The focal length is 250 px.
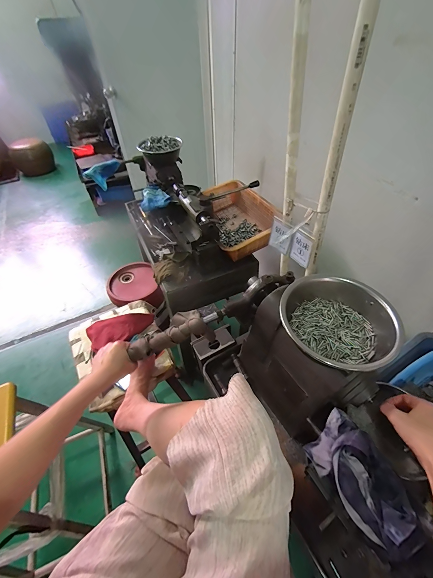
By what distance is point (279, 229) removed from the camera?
2.246 ft

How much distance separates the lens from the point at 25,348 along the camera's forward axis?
5.328 ft

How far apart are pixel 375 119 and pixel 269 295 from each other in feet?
1.957

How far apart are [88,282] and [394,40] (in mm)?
2194

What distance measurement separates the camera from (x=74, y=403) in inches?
15.76

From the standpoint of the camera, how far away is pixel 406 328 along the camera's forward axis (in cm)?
77.0

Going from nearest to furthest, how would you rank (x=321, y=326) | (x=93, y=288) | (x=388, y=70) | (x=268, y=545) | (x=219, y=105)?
1. (x=268, y=545)
2. (x=321, y=326)
3. (x=388, y=70)
4. (x=219, y=105)
5. (x=93, y=288)

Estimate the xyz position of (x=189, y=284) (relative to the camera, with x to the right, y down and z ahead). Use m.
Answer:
(-0.098, -0.015, 0.919)

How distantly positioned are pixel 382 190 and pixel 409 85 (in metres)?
0.240

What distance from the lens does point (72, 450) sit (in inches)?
45.63

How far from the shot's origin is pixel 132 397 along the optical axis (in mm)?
617

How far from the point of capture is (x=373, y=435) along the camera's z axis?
0.446m

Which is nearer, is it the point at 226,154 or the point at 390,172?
the point at 390,172

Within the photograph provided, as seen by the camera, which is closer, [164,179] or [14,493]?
[14,493]

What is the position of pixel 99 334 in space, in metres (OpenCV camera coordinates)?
(-0.349, 0.136, 0.761)

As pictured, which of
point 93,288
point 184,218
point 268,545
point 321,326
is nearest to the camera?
point 268,545

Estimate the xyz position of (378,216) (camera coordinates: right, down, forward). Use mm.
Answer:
(479, -215, 755)

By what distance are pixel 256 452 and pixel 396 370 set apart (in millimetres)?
439

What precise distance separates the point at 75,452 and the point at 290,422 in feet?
3.583

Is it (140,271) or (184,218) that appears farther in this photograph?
(140,271)

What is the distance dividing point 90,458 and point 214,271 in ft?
3.297

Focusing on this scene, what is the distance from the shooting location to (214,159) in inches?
60.80

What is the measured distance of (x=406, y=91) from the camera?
2.071 ft
